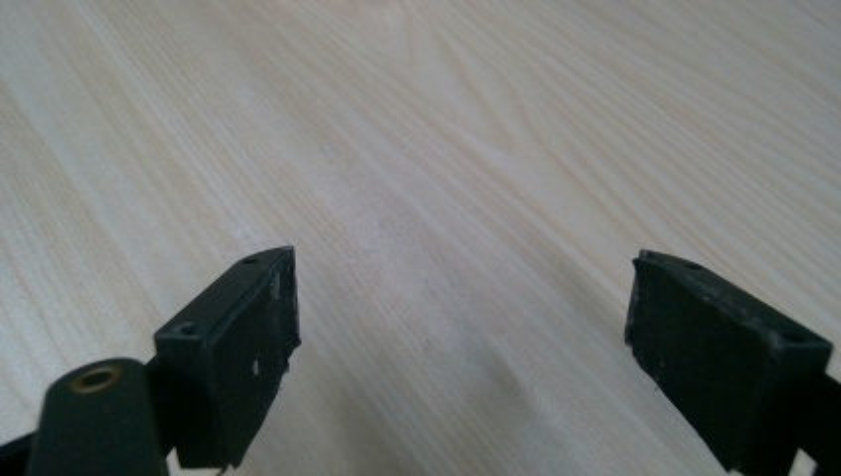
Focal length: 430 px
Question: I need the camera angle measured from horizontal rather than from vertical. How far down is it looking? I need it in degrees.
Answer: Approximately 64°

